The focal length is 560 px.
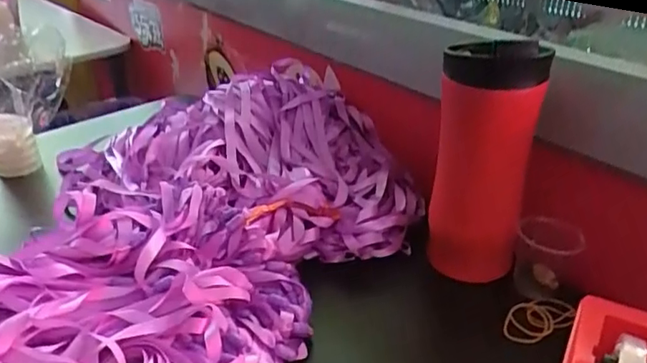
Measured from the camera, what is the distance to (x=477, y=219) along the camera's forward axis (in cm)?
45.2

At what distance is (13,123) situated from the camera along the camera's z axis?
2.145 ft

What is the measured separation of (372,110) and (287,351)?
37.5cm

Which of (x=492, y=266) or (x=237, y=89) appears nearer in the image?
(x=492, y=266)

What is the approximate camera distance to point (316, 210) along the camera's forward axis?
497 mm

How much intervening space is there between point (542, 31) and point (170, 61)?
75.2 cm

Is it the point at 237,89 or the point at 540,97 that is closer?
the point at 540,97

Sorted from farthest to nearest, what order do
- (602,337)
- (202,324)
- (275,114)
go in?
1. (275,114)
2. (202,324)
3. (602,337)

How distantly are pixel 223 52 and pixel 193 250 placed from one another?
1.909 feet

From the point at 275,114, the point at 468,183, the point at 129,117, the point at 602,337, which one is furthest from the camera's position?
the point at 129,117

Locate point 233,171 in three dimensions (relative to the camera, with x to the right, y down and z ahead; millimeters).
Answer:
(-84, -9, 527)

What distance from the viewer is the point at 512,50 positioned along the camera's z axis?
381 millimetres

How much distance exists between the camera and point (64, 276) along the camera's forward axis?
1.357ft

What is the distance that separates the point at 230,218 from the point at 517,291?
0.243 m

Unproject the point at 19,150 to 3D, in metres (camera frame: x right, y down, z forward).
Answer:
(-0.357, -0.037, 0.661)

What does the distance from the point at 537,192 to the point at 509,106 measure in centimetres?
11.9

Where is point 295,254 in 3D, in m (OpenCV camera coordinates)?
(-0.023, 0.062, 0.472)

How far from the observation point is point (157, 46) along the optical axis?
129.5 centimetres

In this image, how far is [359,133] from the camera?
65.4 cm

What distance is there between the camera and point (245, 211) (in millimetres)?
453

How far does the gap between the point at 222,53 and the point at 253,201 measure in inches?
20.44

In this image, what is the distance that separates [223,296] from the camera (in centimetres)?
40.1

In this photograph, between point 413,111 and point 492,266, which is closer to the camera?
point 492,266
